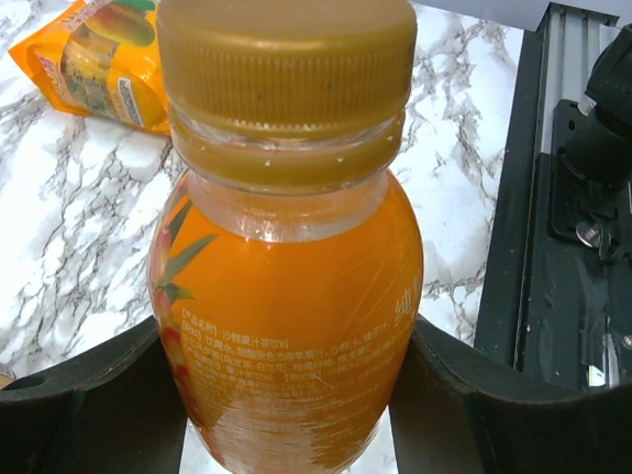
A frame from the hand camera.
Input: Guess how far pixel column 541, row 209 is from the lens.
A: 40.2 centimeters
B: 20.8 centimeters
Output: A
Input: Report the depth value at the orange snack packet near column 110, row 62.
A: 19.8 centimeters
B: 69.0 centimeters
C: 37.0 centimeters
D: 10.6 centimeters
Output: C
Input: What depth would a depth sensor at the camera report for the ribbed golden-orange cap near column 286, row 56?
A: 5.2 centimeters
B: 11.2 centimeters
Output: A
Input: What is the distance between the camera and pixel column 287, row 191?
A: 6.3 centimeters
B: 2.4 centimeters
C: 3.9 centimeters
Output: A
